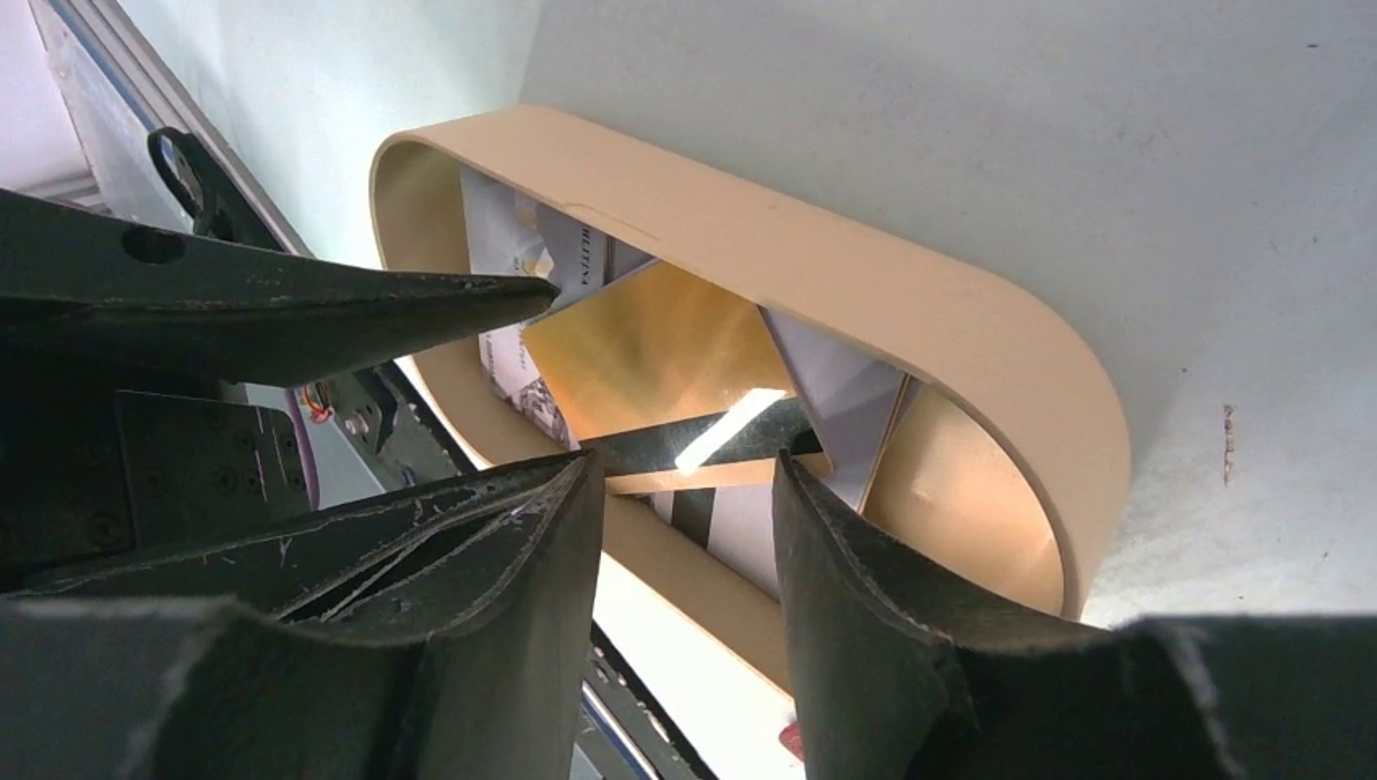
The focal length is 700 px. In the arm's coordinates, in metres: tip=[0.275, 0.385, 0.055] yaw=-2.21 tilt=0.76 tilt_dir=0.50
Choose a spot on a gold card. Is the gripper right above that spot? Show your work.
Gold card: at (656, 358)
Spot straight below the gripper: (721, 443)
Offset right in the picture: about -0.019 m
Offset up in the picture: about 0.015 m
Picture right, in the arm's axes = (cos(yaw), sin(yaw)) = (cos(-2.21), sin(-2.21)) = (-0.597, -0.803)
Picture up, in the arm's axes = (-sin(yaw), cos(yaw)) = (0.803, -0.597)
Move = offset right * picture right + offset up * picture up = -0.019 * (-0.597, -0.803) + 0.015 * (0.803, -0.597) = (0.023, 0.006) m
New position = tip + move = (0.275, 0.385) + (0.023, 0.006) = (0.298, 0.391) m
Length of the move = sqrt(0.023^2 + 0.006^2) = 0.024 m
Lined up (within 0.02 m)? 0.024 >= 0.02, so no
